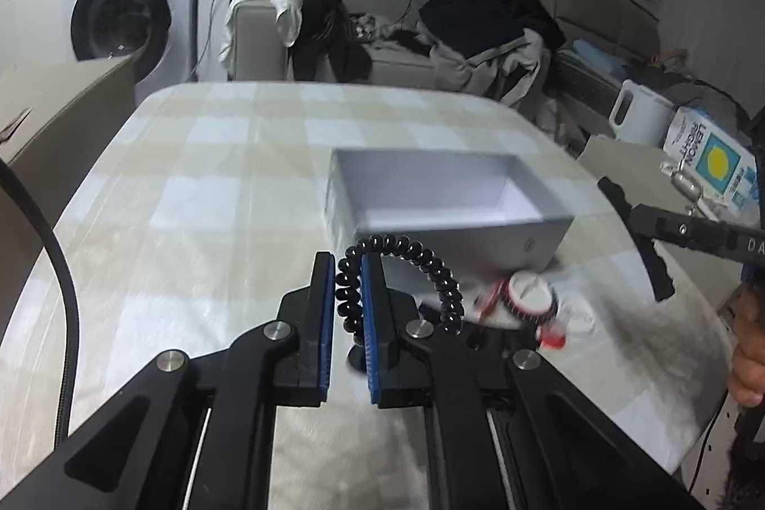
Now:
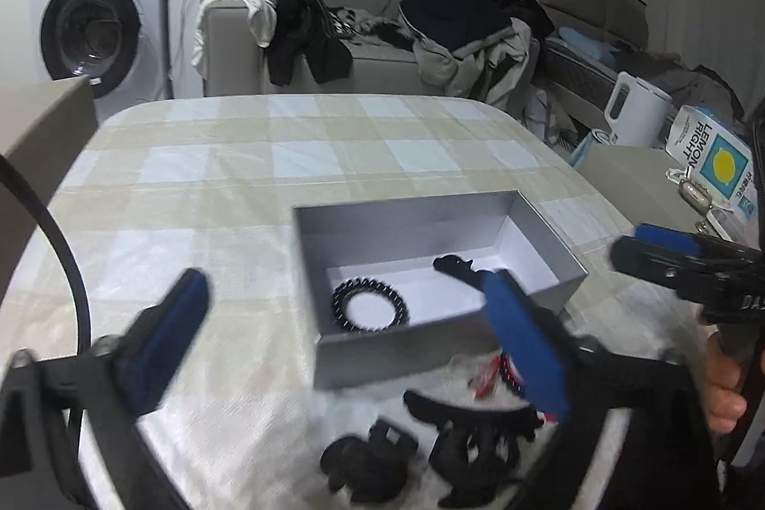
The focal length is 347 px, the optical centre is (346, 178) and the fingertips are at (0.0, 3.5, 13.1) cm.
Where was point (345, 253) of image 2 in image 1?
[373, 197]
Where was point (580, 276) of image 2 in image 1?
[567, 218]
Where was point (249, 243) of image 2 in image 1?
[289, 190]
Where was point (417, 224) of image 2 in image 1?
[434, 177]
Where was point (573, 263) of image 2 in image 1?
[564, 209]
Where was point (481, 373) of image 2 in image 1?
[484, 295]
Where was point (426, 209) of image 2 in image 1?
[442, 165]
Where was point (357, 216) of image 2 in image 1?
[386, 166]
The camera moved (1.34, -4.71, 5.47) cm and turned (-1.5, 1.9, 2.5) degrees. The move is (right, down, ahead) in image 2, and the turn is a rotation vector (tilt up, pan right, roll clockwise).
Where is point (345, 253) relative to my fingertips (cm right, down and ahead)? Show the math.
Match in image 1: (373, 197)
Lens distortion: small
With the camera's turn undone = (373, 197) rotated by (1.5, -1.9, -2.5) degrees = (362, 187)
Shift in y = 187 - 253 = -66 px
Pixels from centre = 187 - 178 = 9 px
Depth = (focal length * move down - pixels from centre * move ahead) / shift = (347 * (-4.71) - 9 * 5.47) / (-66) = (-1634.37 - 49.23) / (-66) = -1683.6 / (-66) = 25.5 cm
Right of the camera = (x - centre x) * depth / focal length = (345 - 346) * 25.5 / 347 = -0.1 cm
Down from the camera = (y - centre y) * depth / focal length = (253 - 178) * 25.5 / 347 = 5.5 cm
Offset = (right, down, depth) - fingertips = (-0.1, 5.5, 25.5) - (0.0, 3.5, 13.1) = (-0.1, 2.0, 12.4) cm
Between the fingers? no
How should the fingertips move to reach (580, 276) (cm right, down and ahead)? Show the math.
Match in image 1: (567, 218)
Lens distortion: too large to triangulate
Depth by eye ~ 18.2 cm
Right of the camera ~ 15.3 cm
Down from the camera ~ 6.4 cm
Offset = (right, down, depth) - fingertips = (15.3, 6.4, 18.2) - (0.0, 3.5, 13.1) = (15.3, 2.9, 5.1) cm
Between the fingers? no
